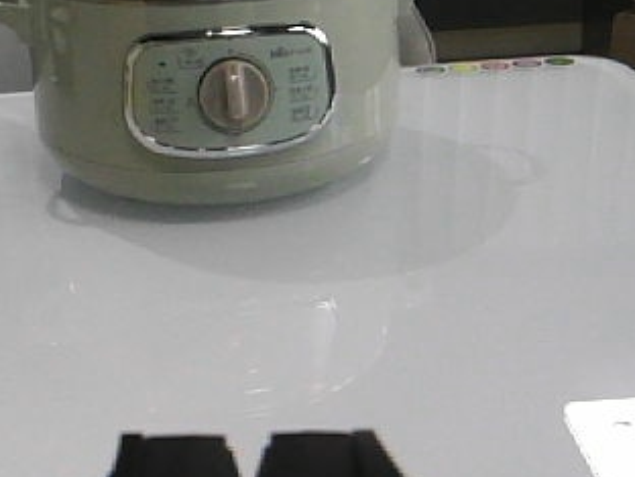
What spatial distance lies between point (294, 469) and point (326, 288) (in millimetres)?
424

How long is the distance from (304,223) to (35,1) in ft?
0.684

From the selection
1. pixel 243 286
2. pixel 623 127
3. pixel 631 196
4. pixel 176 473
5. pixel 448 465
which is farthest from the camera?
pixel 623 127

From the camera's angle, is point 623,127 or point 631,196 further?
point 623,127

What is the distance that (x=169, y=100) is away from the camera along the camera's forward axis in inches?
21.99

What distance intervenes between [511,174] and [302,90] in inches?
6.93

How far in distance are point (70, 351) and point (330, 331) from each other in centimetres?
12.7

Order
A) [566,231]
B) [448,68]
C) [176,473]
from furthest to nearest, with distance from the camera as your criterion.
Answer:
[448,68], [566,231], [176,473]

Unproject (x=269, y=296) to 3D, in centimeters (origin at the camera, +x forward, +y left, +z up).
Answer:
(52.5, 2.5, -3.0)

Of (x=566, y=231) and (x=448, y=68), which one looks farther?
(x=448, y=68)

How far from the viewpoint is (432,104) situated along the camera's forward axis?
805 millimetres

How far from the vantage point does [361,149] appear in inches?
24.66

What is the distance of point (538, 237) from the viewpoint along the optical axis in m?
0.588

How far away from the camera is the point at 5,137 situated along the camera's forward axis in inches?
29.60

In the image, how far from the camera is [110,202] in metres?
0.638

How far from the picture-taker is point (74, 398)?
1.449 feet

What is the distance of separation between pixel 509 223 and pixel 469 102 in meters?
0.225

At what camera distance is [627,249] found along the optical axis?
1.874 feet

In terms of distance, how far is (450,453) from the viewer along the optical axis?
40.7cm

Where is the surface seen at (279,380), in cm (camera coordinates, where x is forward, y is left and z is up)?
(45.4, 1.7, -6.4)

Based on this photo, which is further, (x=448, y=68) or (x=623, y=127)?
(x=448, y=68)

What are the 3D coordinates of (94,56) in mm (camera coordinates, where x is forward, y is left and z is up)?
(567, 128, 105)

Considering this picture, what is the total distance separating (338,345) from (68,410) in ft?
0.428
